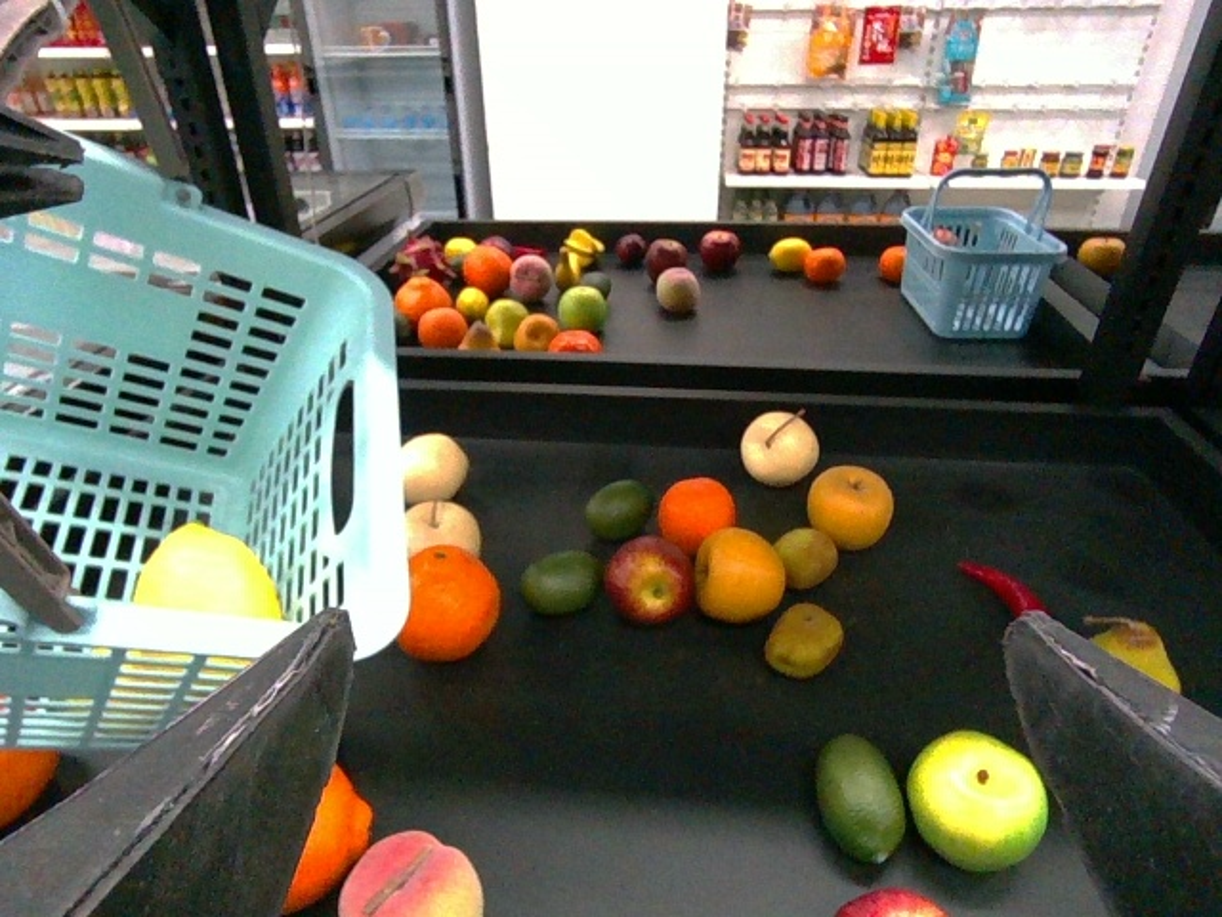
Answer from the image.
I'm trying to figure out if the yellow-green apple at (974, 799) or the small blue basket at (978, 268) is closer to the camera. Which? Answer: the yellow-green apple
What's the range from the camera to the lemon at (207, 570)? Answer: 416 mm
Can you tell me whether the light blue basket at (193, 344) or the red chilli at (1003, 591) is closer to the camera? Answer: the light blue basket
I'd like the distance from the camera to the green avocado at (860, 799). Answer: 504 mm
how wide would u say the green avocado at (860, 799) is Answer: 55 mm
